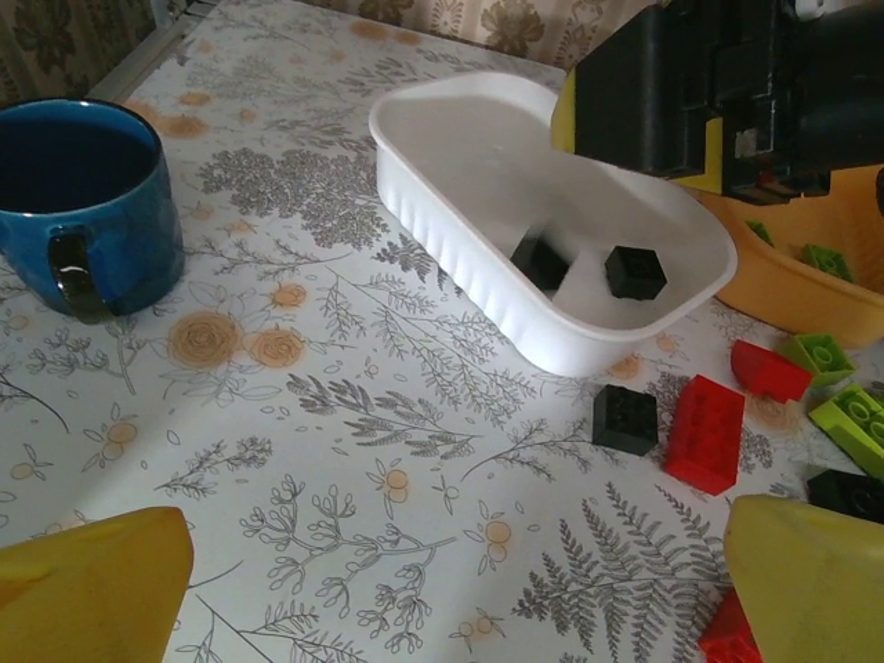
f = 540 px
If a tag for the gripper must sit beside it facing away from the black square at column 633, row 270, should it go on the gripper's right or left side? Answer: left
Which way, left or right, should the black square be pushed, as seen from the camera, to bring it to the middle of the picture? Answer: left
